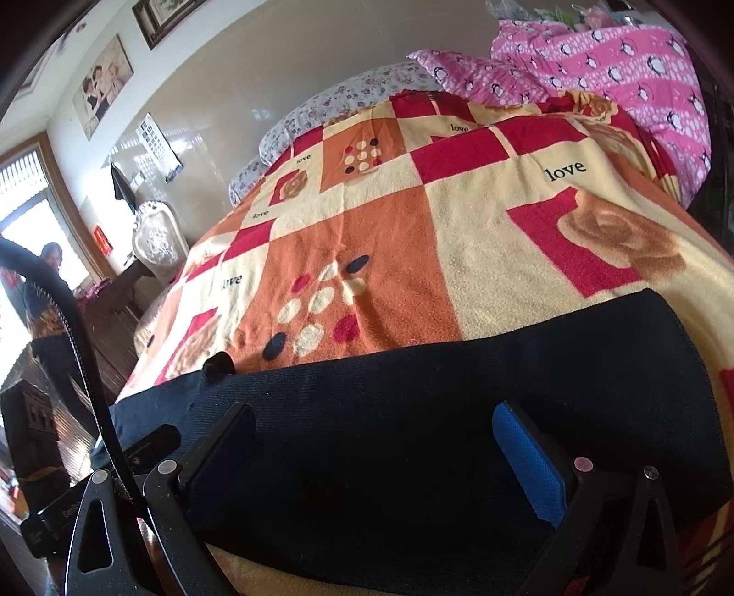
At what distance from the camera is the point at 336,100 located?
81.6cm

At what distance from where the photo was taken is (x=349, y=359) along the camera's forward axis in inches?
6.32

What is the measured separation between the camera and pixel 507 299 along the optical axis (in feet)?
0.544

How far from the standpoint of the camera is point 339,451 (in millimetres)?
123

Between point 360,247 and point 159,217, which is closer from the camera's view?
point 360,247

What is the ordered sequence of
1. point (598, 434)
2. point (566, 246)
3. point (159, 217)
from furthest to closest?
point (159, 217), point (566, 246), point (598, 434)

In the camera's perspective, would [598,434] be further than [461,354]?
No

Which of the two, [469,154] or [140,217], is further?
[140,217]

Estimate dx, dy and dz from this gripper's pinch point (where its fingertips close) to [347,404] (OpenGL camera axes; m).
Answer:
(-0.012, -0.004, -0.010)

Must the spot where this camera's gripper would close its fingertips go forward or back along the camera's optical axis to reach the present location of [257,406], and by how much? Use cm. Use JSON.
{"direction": "forward", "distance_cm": 3.5}

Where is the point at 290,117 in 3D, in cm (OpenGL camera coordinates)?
(-32.0, 84.3, -89.4)

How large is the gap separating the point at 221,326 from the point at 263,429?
0.814ft

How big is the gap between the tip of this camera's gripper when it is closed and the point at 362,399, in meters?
0.009

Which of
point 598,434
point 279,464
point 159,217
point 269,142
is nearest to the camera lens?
point 598,434

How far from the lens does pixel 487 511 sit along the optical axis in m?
0.083

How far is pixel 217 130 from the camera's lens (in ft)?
3.635

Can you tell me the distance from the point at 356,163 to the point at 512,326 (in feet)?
2.374

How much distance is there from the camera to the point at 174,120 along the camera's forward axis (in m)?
1.031

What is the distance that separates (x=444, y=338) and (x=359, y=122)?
2.883 ft

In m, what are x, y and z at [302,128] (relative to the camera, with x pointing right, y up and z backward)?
(-0.259, 0.760, -0.884)

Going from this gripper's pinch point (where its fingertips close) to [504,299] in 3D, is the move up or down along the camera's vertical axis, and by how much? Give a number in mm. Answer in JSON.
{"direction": "up", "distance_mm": 53}

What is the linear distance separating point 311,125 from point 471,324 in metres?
1.075

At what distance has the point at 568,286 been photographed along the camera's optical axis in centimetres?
14.6

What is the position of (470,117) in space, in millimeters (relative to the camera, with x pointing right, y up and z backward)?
(328, 672, -692)

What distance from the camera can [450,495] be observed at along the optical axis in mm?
93

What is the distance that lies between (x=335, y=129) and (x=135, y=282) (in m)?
1.677

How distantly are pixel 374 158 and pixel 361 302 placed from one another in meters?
0.632
